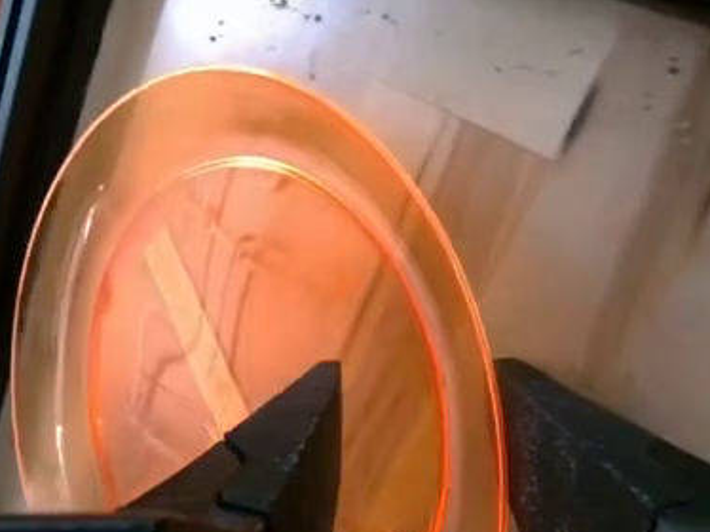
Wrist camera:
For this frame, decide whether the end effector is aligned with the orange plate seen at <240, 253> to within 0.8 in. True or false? False
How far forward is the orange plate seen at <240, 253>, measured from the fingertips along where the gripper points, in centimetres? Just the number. 3.4
